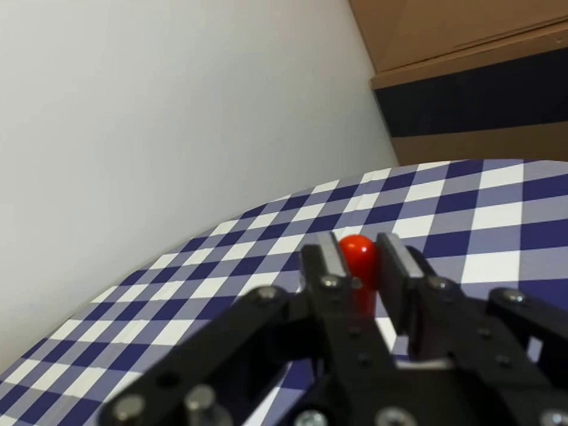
Could you work out the distance between the spot at (x=165, y=286) and the spot at (x=59, y=313)? (in cm)

26.8

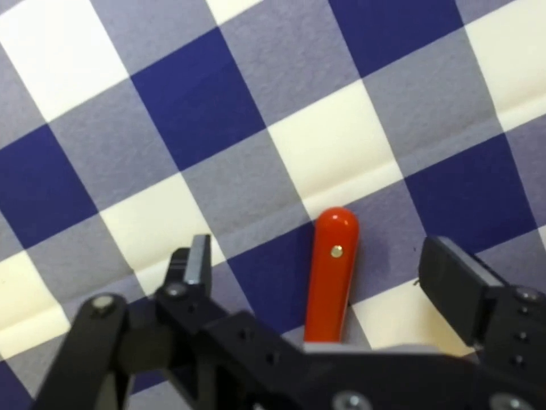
Could you work out the distance between the spot at (x=448, y=114) and the spot at (x=24, y=288)? (in cm)

20.2

